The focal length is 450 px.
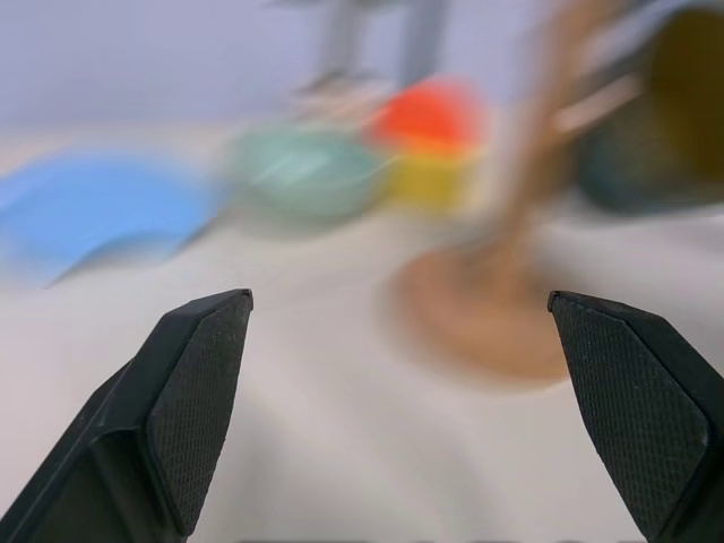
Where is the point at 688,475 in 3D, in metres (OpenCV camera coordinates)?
(0.045, 0.028, 0.061)

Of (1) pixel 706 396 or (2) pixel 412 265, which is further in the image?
(2) pixel 412 265

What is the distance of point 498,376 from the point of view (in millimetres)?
248

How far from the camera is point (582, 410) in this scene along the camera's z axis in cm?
8.9

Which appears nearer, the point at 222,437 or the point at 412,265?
the point at 222,437

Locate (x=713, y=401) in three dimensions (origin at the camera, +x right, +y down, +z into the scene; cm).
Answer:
(4.8, 1.8, 6.0)

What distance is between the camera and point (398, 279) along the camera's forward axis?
12.35 inches

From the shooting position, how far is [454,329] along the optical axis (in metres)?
0.27

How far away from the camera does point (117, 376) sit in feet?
0.22

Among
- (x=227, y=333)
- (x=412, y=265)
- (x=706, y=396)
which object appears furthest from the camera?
(x=412, y=265)

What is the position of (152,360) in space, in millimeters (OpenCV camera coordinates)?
(-32, 13, 67)

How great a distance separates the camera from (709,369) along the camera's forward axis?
0.07 meters

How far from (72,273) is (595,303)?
0.34 m

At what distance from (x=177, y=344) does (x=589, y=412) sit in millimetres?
77

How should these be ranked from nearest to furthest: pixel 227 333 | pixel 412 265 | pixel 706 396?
1. pixel 706 396
2. pixel 227 333
3. pixel 412 265

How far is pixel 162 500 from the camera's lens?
0.06 meters

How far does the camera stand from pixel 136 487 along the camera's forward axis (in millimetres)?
60

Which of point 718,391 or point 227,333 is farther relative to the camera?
point 227,333

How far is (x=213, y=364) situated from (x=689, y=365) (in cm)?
7.7

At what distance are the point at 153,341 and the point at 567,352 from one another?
82 millimetres

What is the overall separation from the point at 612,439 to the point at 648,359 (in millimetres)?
18

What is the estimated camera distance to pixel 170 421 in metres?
0.06
